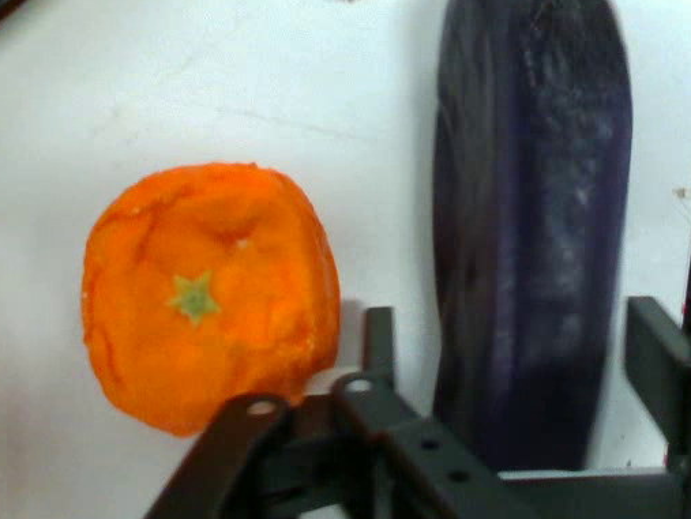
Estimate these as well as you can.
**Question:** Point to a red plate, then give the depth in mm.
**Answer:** no red plate in this image

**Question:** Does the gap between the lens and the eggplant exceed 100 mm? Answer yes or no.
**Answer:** yes

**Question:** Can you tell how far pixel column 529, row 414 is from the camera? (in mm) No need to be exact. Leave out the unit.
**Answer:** 169

